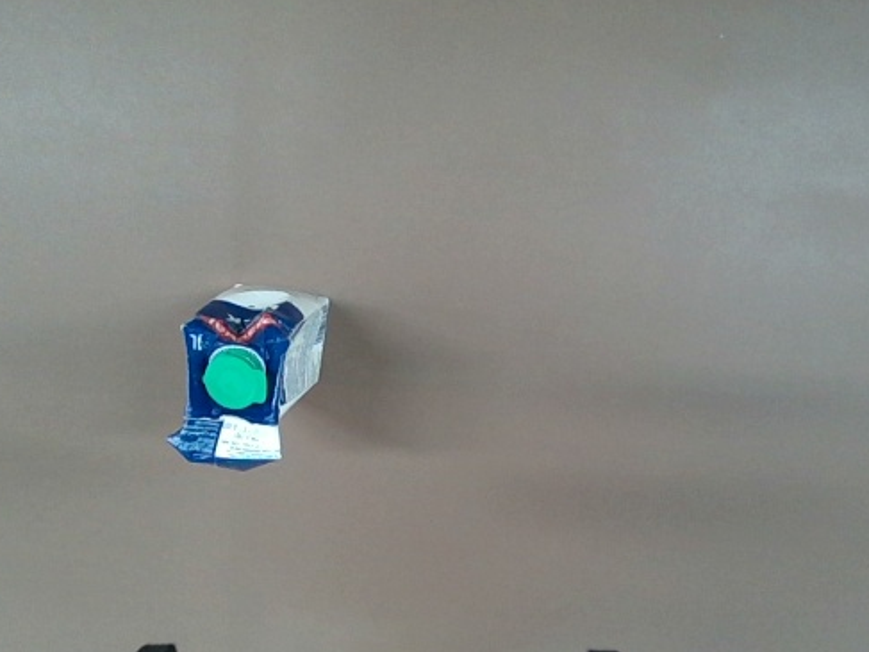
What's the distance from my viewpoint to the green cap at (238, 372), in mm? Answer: 369
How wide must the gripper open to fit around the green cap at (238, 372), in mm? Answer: 34
